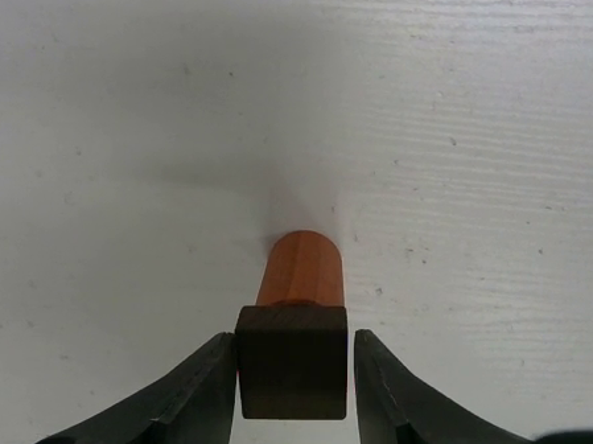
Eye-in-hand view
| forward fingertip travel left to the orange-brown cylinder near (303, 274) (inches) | 1.0 |
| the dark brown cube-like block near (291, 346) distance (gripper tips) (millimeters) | 12 |
